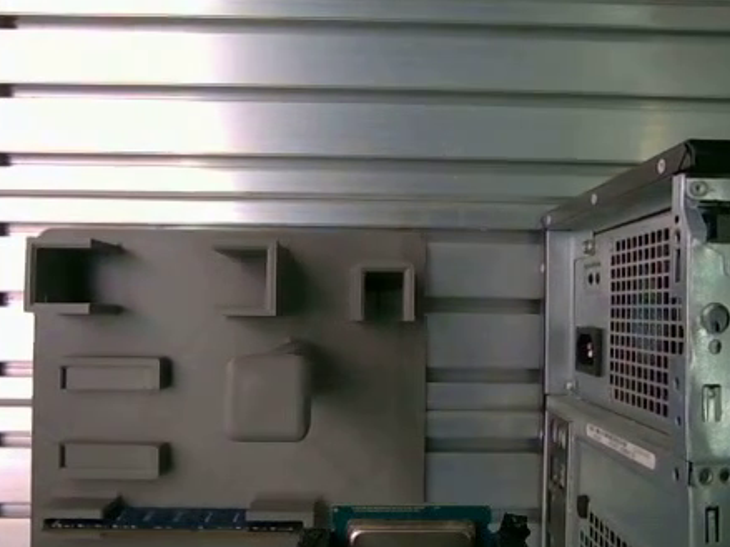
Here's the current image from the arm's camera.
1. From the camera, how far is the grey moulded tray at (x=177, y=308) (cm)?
36.9 centimeters
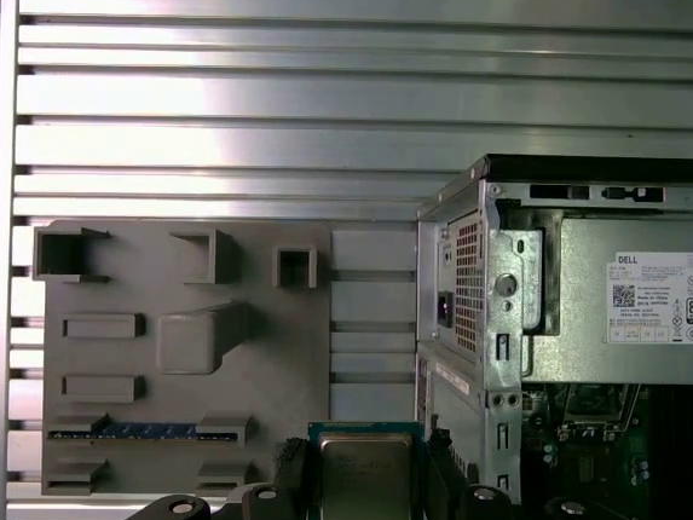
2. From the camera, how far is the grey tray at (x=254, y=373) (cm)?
36.4 centimeters
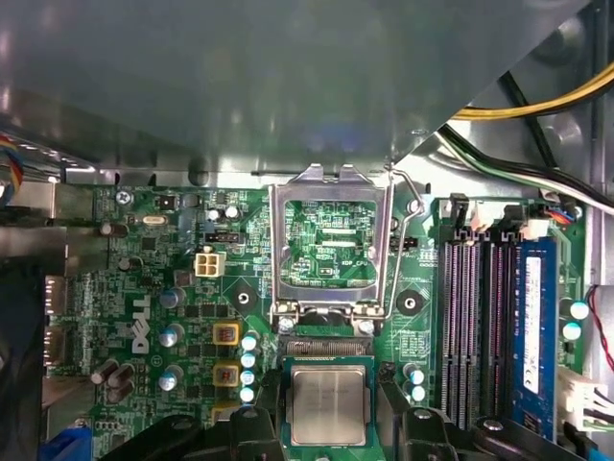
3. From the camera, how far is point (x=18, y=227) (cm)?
14.2 centimeters
